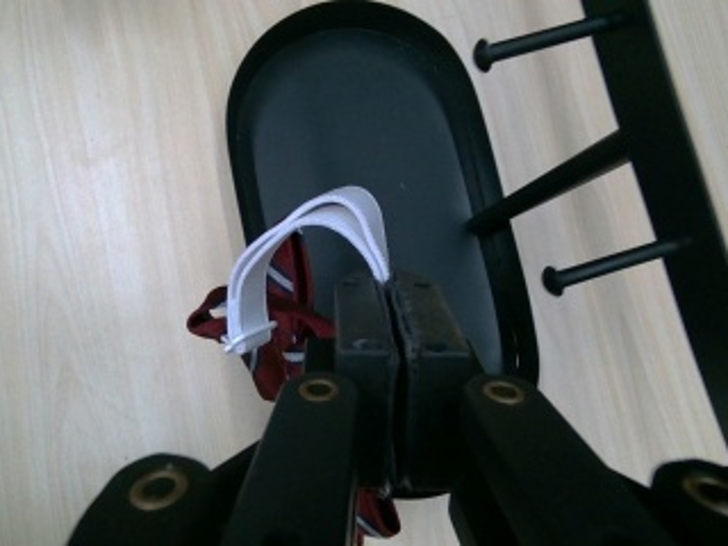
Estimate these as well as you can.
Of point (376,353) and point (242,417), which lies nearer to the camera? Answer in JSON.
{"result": "point (376,353)"}
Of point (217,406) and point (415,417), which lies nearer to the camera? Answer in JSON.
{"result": "point (415,417)"}
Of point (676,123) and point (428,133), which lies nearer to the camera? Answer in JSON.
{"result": "point (676,123)"}
